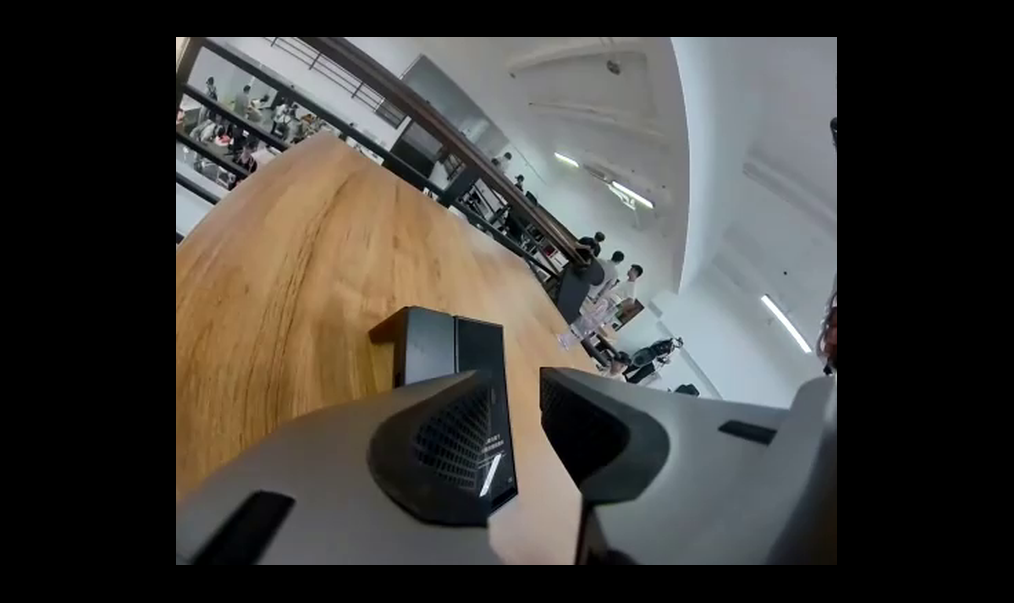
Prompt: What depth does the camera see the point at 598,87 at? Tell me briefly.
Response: 2.22 metres, roughly.

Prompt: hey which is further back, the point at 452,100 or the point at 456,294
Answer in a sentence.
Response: That's the point at 452,100.

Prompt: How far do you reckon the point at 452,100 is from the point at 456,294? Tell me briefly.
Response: Straight line: 6.52 metres.

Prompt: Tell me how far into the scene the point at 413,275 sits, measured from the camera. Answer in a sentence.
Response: It's about 0.33 metres away.

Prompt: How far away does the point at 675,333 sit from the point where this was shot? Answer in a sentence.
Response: That's 3.67 metres.

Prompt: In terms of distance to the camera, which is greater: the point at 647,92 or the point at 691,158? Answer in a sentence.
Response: The point at 647,92 is deeper.

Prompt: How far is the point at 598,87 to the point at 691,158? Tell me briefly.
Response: Straight line: 2.88 metres.

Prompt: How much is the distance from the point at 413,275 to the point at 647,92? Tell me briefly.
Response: Around 3.74 metres, point to point.

